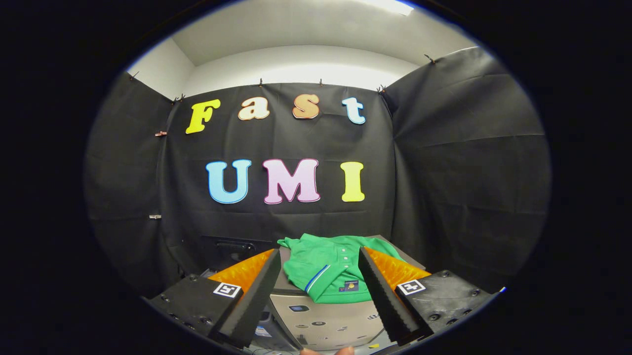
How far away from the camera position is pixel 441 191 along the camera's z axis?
72.4 cm

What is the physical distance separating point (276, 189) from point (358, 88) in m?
1.114

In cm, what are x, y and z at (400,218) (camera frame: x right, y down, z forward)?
(53.9, 26.2, 97.0)

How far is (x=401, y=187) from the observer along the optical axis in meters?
0.984

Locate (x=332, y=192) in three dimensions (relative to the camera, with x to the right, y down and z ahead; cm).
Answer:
(7.7, 6.0, 100.9)

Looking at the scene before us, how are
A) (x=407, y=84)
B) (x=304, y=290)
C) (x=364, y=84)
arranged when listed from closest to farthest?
1. (x=304, y=290)
2. (x=407, y=84)
3. (x=364, y=84)

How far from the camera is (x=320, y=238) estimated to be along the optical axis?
0.477m

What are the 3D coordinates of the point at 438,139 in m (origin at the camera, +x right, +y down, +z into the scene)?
(0.671, -0.293, 0.701)

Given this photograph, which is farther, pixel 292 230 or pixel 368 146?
pixel 368 146

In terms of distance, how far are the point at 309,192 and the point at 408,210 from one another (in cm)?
65.9

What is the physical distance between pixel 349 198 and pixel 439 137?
2.350ft

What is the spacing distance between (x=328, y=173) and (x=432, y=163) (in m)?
0.653

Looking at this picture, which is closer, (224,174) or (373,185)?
(224,174)

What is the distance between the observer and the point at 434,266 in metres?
0.702

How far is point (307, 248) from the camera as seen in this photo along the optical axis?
1.358 feet

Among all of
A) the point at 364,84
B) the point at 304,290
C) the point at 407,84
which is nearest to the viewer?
the point at 304,290

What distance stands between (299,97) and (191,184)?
103.6cm

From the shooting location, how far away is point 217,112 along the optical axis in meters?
0.904

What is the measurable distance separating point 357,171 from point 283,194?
503 mm

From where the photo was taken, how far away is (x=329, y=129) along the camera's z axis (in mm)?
1035

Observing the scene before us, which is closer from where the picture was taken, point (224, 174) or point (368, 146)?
point (224, 174)

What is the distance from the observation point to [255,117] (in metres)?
0.958

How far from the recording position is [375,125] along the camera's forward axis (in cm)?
108.1
